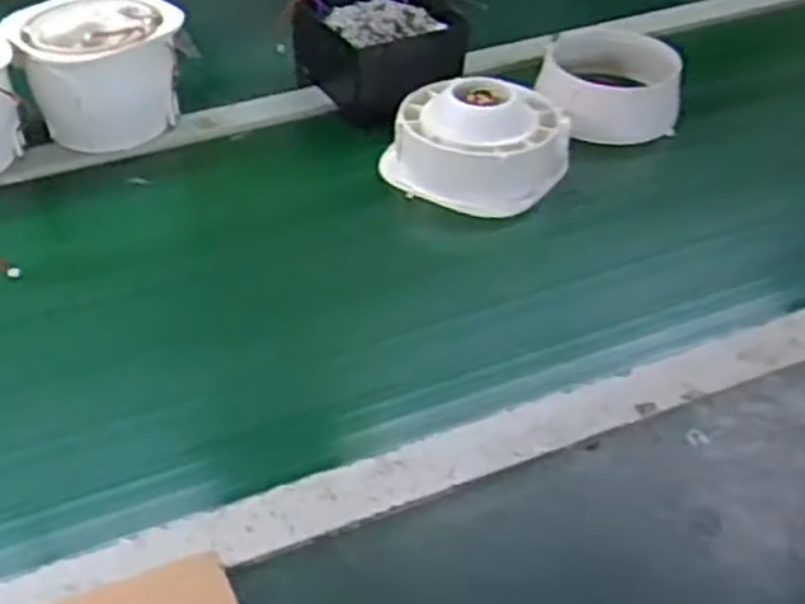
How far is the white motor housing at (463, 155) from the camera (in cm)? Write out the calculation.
Edge pixels: (378, 160), (569, 158)
Actual span ~ 15.9 cm
Apparent span = sqrt((569 - 378)**2 + (160 - 158)**2) = 191 px
Focal length ~ 890 px
Depth = focal length * actual span / apparent span = 890 * 15.9 / 191 = 74.1 cm
